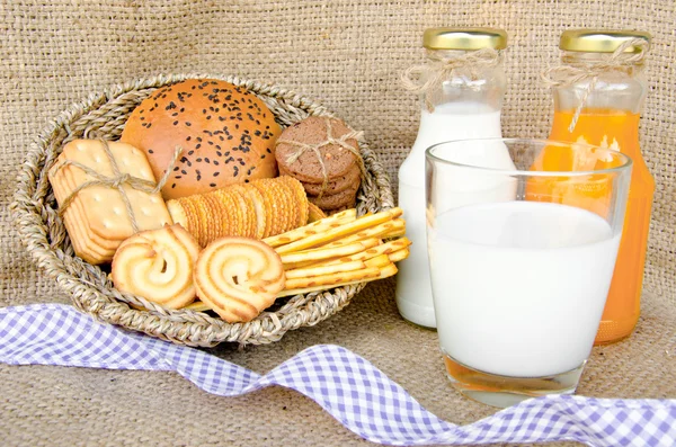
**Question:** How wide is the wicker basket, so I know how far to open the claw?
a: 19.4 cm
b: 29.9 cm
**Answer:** a

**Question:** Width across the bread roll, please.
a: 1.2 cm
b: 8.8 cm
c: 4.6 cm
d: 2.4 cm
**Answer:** b

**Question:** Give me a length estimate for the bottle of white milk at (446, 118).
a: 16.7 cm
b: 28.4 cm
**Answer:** a

